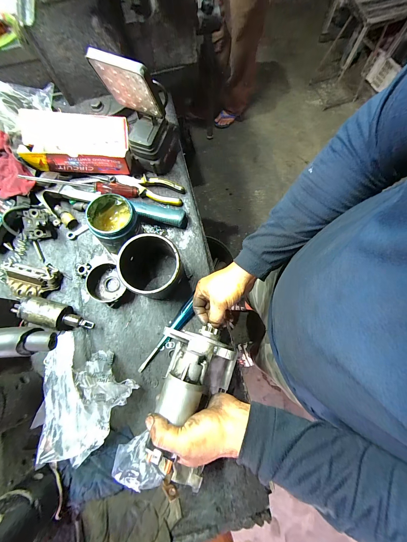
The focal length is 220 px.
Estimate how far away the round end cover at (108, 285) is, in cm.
46.7
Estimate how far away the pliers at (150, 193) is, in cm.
52.1
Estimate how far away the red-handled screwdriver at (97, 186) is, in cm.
50.2
